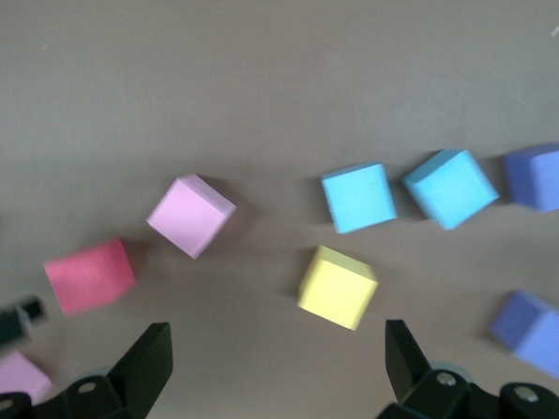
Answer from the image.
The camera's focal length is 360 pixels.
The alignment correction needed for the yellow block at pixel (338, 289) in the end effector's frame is 5.1 cm to the right and 6.8 cm down.
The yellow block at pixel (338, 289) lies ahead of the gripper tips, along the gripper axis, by 22.2 cm.
